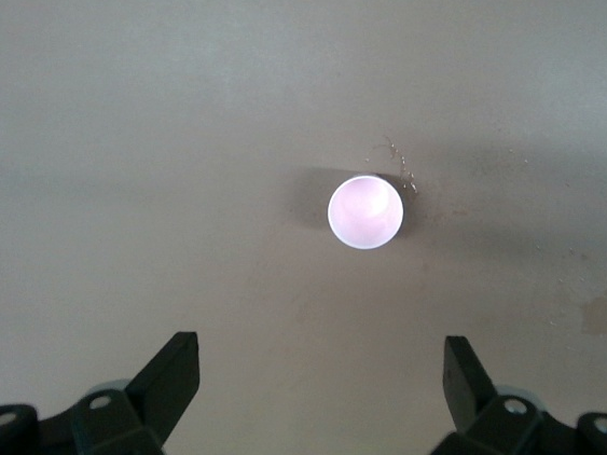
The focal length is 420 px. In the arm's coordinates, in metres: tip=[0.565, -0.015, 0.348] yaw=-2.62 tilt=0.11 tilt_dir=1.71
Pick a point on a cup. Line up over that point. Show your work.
Cup: pixel (367, 212)
Spot straight below the gripper: (351, 198)
Gap right in the picture ≈ 0.018 m
Gap up in the picture ≈ -0.017 m
Picture right, in the arm's axes = (cos(yaw), sin(yaw)) = (cos(-2.62), sin(-2.62)) = (-0.867, -0.498)
Picture up, in the arm's axes = (-sin(yaw), cos(yaw)) = (0.498, -0.867)
Move = gap right * picture right + gap up * picture up = 0.018 * (-0.867, -0.498) + (-0.017) * (0.498, -0.867) = (-0.024, 0.006) m
Goal = tip + move = (0.565, -0.015) + (-0.024, 0.006) = (0.541, -0.009) m
Length of the move = sqrt((-0.024)^2 + 0.006^2) = 0.025 m
Lined up before moving (within 0.02 m)? 0.025 >= 0.02, so no
